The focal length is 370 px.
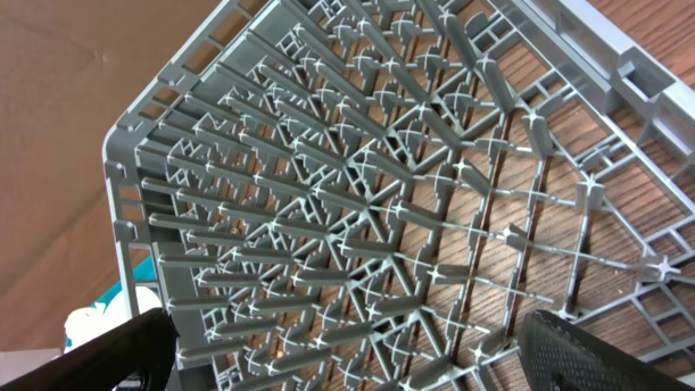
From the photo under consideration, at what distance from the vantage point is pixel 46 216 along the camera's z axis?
0.68 meters

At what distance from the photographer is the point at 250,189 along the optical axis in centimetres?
45.5

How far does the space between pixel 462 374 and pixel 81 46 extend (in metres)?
0.55

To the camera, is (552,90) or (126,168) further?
(126,168)

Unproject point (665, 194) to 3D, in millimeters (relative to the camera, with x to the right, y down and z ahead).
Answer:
(216, 0, 249)

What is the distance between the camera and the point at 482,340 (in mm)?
277

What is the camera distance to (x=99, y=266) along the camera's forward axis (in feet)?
2.07

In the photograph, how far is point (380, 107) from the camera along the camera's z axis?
0.38 m

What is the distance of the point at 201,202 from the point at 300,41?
23.1 cm

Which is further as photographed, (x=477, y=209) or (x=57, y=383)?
(x=477, y=209)

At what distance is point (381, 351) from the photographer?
1.067 ft

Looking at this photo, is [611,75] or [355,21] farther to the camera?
[355,21]

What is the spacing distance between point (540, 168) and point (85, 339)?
2.166 feet

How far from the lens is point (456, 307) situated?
30.3 centimetres

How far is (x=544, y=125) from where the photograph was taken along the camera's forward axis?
0.27 m

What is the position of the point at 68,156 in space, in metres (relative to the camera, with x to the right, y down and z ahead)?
(-0.442, -0.062, 0.581)

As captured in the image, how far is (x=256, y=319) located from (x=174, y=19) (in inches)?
15.11

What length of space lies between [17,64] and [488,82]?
1.741 feet

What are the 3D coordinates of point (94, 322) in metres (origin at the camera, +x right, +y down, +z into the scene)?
(-0.382, 0.192, 0.555)

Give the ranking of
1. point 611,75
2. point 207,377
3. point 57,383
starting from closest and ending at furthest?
point 57,383, point 611,75, point 207,377

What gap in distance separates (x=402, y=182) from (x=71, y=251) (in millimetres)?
678

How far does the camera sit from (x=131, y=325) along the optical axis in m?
0.08

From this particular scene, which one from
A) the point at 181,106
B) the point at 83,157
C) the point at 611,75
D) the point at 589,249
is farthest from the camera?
the point at 83,157
